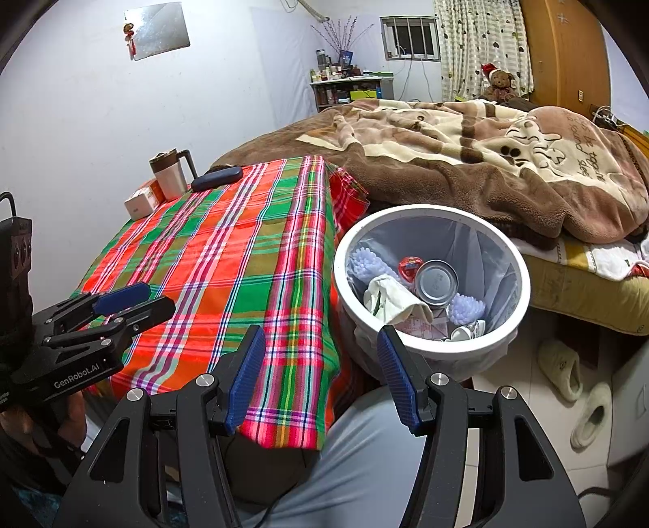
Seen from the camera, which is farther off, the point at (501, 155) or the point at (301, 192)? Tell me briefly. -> The point at (501, 155) is the more distant one.
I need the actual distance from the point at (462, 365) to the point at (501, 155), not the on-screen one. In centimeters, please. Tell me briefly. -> Just about 75.8 centimetres.
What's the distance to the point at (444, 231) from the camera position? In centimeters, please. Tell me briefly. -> 34.0 centimetres or so.
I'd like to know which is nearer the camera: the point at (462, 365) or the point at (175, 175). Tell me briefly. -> The point at (462, 365).
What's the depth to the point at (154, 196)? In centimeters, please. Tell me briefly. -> That's 56.6 centimetres.
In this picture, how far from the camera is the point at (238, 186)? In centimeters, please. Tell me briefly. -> 53.0 centimetres or so.
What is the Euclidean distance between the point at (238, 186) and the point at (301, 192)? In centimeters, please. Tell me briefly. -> Straight line: 17.8 centimetres.
